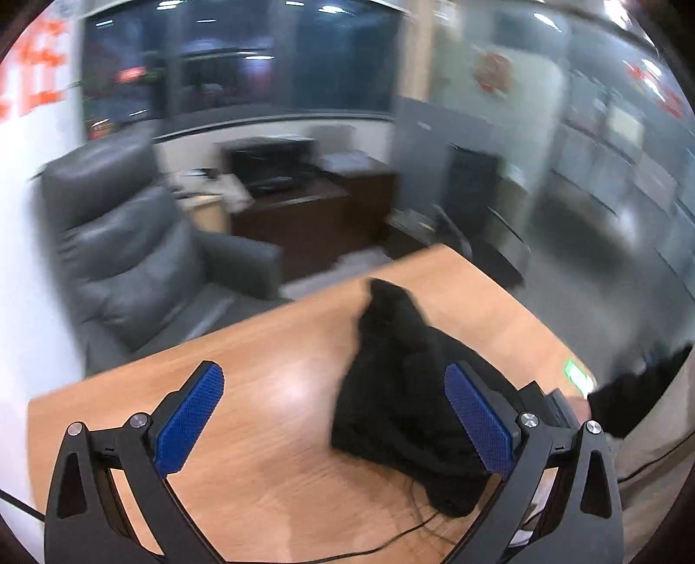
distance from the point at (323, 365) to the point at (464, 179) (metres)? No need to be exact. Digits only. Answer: 1.3
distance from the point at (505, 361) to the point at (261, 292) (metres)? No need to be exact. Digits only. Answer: 0.8
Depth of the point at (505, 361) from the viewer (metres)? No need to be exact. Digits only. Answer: 0.5
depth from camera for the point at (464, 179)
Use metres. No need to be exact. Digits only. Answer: 1.2
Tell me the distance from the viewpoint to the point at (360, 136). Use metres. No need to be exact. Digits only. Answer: 1.7
